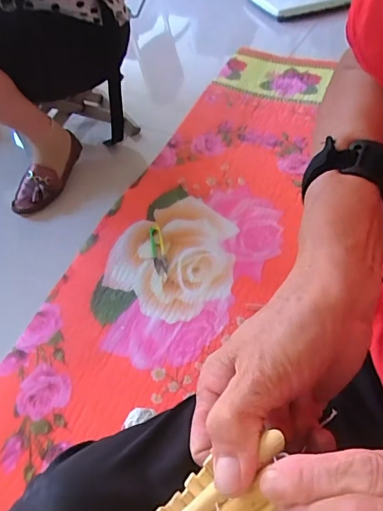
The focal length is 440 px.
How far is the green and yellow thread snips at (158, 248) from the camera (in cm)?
84.7
